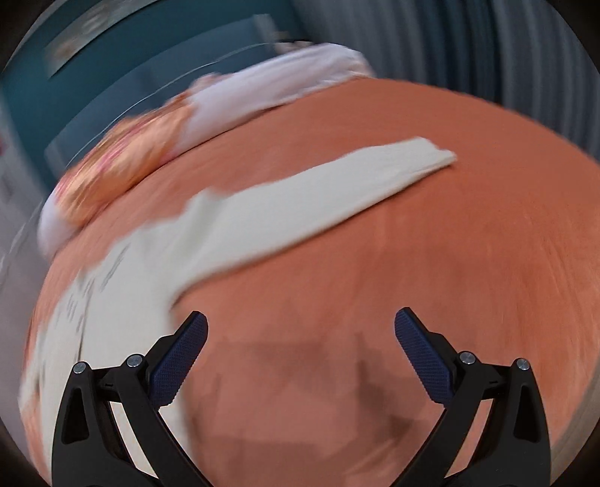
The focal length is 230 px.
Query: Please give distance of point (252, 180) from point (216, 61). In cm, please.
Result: About 140.2 cm, straight-line.
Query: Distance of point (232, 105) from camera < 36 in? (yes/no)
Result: yes
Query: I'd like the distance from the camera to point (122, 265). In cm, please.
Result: Point (122, 265) sits about 27.4 cm away.
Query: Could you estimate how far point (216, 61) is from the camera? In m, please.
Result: I'd say 1.064 m.
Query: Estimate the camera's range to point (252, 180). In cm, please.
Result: Somewhere near 33.4 cm.
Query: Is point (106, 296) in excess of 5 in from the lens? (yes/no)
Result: yes
